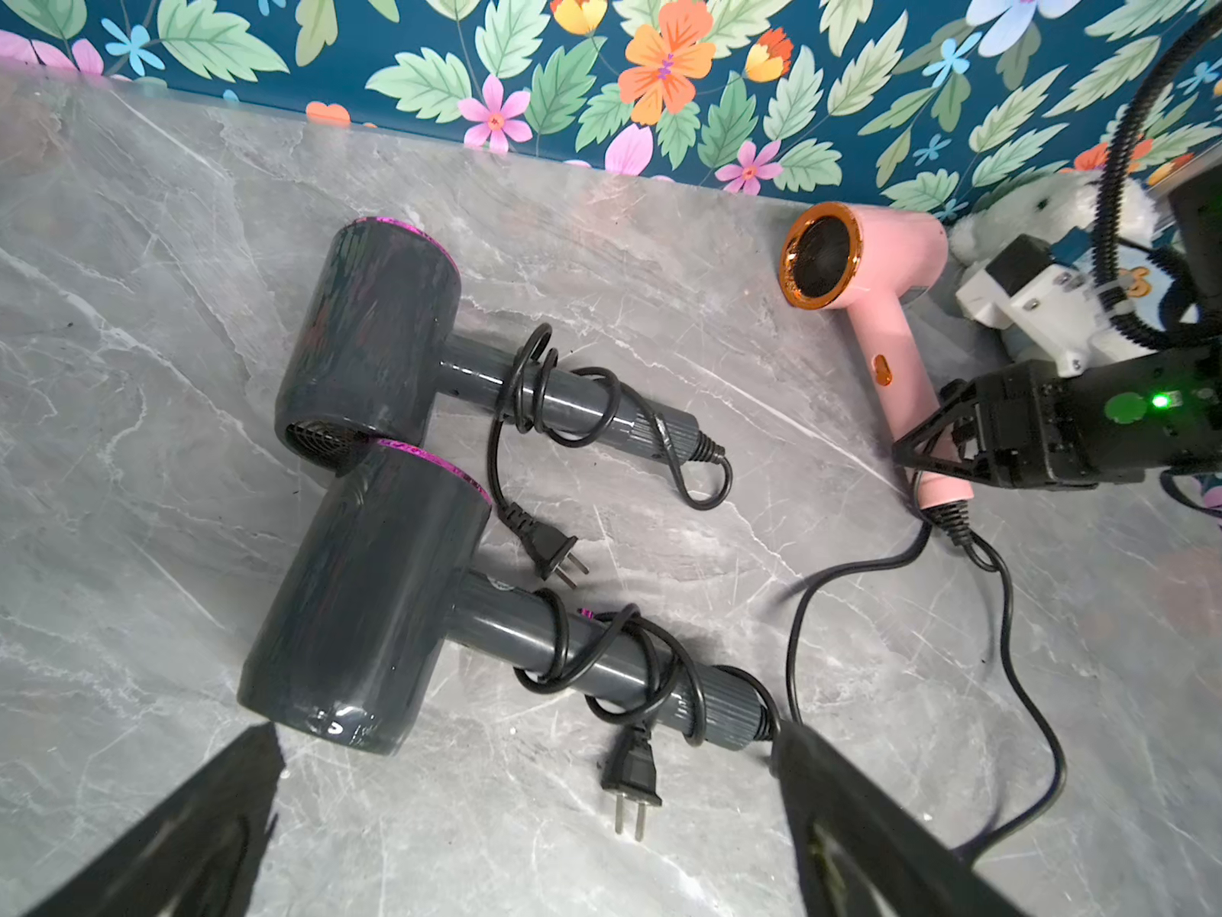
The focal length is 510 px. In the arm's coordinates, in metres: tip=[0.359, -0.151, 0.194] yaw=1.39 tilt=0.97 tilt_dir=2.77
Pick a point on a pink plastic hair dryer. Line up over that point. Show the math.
Pink plastic hair dryer: at (883, 269)
Spot straight below the gripper: (439, 746)
Error right in the image ≈ 0.300 m
Error up in the image ≈ 0.300 m
Image right, in the arm's axes = (cos(yaw), sin(yaw)) = (cos(1.39), sin(1.39)) = (0.180, 0.984)
Image up, in the arm's axes = (-sin(yaw), cos(yaw)) = (-0.984, 0.180)
Move = error right * image right + error up * image up = 0.300 * (0.180, 0.984) + 0.300 * (-0.984, 0.180) = (-0.241, 0.349) m
Target = tip + move = (0.359, -0.151) + (-0.241, 0.349) = (0.118, 0.198) m
Distance to move = sqrt((-0.241)^2 + 0.349^2) = 0.424 m
Already lined up (within 0.02 m)? 0.424 >= 0.02, so no
